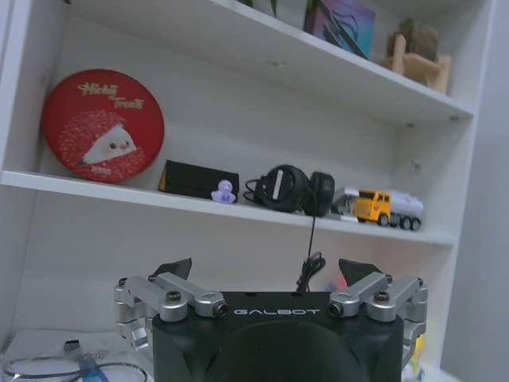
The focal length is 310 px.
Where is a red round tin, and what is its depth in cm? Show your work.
Position in the image: (103, 122)
Edge pixels: (64, 164), (142, 85)
Span in the image = sqrt((142 - 64)**2 + (164 - 85)**2) = 111 px
Physical span ~ 21.2 cm
Distance from the camera = focal length * physical span / span in the image = 310 * 21.2 / 111 = 59.2 cm
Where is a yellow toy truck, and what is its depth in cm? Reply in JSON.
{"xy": [393, 208], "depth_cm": 79.7}
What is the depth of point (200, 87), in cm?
74.1
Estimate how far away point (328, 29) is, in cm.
68.7
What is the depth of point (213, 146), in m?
0.764
